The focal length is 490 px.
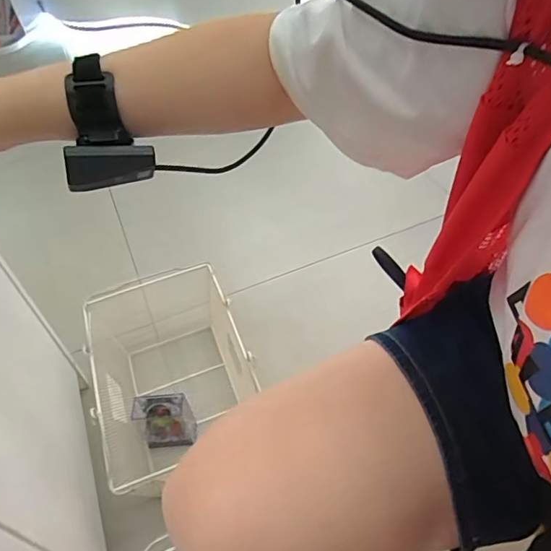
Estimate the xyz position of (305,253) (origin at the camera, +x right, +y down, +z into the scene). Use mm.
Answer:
(73, -54, 1184)

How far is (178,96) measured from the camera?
39.9 cm

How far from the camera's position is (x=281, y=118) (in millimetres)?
420

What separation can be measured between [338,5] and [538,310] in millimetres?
229

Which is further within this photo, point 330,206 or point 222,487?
point 330,206

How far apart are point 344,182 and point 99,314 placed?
598 millimetres

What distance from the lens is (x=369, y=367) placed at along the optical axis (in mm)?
390

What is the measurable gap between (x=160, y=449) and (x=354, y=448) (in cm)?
58.2

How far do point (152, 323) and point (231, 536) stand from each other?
76.0cm

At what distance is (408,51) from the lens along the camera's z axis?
0.295 meters

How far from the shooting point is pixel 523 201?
30.5cm

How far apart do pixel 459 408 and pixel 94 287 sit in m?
0.923

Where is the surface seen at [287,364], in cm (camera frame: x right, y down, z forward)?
(2.5, 18.4, 101.8)

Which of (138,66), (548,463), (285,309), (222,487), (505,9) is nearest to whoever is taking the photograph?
(505,9)

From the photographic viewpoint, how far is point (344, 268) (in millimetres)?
1104

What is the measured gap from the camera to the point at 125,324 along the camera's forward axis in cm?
101.0

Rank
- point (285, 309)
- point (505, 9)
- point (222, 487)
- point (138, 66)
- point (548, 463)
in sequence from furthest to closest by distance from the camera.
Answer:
point (285, 309)
point (138, 66)
point (222, 487)
point (548, 463)
point (505, 9)

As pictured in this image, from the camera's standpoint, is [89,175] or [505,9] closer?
[505,9]

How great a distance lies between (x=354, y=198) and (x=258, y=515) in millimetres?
911

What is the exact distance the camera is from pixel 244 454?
1.097ft

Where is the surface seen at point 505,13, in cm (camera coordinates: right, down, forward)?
(11.5, -13.1, 24.4)

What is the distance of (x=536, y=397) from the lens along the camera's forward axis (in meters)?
0.287

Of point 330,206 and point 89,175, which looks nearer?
point 89,175
